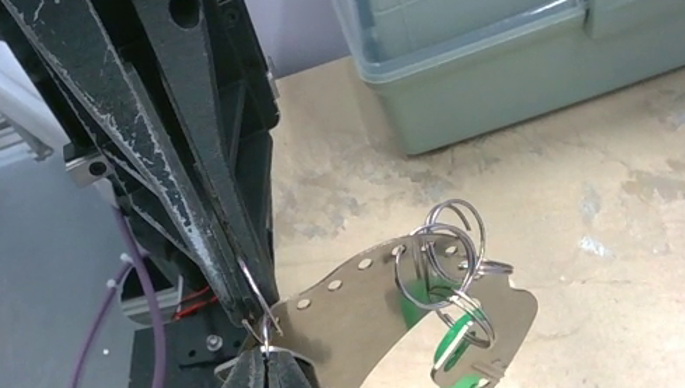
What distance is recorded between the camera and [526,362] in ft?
1.376

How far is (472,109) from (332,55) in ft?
0.792

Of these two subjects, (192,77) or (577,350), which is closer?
(192,77)

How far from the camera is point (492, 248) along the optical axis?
485mm

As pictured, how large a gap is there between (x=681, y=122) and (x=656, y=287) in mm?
157

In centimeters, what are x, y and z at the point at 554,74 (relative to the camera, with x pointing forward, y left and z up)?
(51.5, -16.7, 9.5)

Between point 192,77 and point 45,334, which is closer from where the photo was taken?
point 192,77

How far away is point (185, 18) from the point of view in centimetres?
15.9

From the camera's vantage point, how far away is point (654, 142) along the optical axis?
510mm

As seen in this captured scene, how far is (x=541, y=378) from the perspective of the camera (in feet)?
1.343

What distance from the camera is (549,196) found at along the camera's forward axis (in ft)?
1.652

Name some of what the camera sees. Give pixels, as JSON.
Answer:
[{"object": "flat grey hoop", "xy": [357, 296]}, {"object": "small wire ring", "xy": [264, 338]}, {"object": "green tag", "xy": [462, 349]}]

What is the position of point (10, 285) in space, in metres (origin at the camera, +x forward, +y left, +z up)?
(0.601, 0.350, -0.095)

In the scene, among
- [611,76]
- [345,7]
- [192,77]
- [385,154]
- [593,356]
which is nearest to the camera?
[192,77]

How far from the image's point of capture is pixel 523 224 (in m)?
0.492

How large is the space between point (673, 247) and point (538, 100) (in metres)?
0.161

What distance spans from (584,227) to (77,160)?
0.386m

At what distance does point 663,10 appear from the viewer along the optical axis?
0.479 metres
